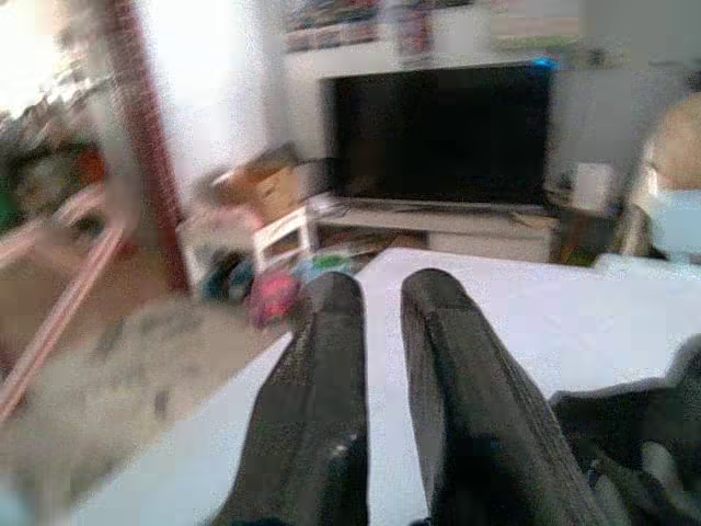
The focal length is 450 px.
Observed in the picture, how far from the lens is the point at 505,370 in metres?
0.069

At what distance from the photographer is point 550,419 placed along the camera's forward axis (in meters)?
0.065

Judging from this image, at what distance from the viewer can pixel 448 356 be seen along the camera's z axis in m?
0.067

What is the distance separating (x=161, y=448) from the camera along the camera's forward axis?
36.0 centimetres

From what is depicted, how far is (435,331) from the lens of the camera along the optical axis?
7.2cm

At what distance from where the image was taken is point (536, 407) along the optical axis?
6.6 cm

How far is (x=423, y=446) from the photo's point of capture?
0.237 feet
